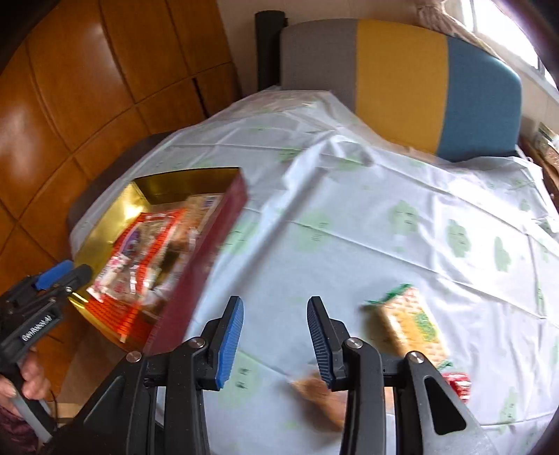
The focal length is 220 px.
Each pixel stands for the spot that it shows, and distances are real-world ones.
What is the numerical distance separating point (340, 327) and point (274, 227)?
0.702 feet

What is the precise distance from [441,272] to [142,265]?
37.5cm

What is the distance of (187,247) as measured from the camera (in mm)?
226

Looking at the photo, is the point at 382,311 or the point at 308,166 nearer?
the point at 382,311

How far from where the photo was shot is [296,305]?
8.45 inches

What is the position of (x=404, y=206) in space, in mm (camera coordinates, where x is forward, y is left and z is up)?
(271, -190, 56)

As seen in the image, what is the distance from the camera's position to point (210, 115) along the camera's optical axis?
1.12m

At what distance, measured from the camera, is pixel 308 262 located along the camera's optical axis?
242mm

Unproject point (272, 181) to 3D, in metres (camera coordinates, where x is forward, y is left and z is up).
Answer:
(0.339, 0.003, 0.103)

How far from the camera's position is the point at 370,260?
0.23 m

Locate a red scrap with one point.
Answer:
[458,382]

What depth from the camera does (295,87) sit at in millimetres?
807

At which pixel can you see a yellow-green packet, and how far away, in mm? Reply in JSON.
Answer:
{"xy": [412, 322], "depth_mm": 166}

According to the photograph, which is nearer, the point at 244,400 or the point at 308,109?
the point at 244,400

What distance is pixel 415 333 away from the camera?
158 mm

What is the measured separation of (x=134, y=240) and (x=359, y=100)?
36.14 inches

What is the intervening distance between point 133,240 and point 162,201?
11.6cm

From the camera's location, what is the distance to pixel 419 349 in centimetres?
14.8

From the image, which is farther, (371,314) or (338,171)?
(338,171)

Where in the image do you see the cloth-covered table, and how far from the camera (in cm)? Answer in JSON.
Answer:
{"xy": [349, 224], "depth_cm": 26.5}
